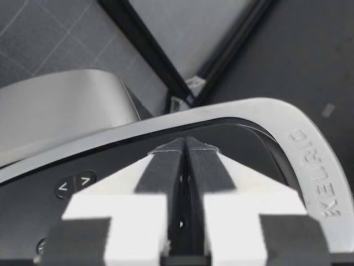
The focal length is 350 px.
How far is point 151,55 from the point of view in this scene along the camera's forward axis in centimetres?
40.5

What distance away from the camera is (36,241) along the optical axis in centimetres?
17.2

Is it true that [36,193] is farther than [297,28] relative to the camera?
No

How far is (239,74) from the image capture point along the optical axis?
503 millimetres

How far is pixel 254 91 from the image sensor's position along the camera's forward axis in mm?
487

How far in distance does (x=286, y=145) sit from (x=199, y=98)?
0.336m

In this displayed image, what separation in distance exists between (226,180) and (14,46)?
0.912ft

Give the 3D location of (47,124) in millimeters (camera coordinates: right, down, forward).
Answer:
(-84, -4, 211)

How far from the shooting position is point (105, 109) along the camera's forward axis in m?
0.220

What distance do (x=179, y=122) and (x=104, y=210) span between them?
0.391ft

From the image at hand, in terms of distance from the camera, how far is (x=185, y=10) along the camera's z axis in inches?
16.31

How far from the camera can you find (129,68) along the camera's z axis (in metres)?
0.407

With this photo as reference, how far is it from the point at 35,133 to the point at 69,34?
15.1cm

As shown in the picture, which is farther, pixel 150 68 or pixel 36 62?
pixel 150 68

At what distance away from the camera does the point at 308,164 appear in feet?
0.541

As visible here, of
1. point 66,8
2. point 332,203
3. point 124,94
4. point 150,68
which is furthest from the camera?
point 150,68

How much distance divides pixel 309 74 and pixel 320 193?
343mm

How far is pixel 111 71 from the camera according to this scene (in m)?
0.391

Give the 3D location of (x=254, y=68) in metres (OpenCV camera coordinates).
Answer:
(0.094, -0.088, 0.498)

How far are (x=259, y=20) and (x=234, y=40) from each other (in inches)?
2.06

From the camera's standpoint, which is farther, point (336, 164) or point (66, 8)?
point (66, 8)

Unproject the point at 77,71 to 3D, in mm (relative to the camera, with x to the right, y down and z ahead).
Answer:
(-74, -39, 235)

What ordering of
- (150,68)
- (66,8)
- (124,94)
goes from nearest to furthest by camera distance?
(124,94), (66,8), (150,68)
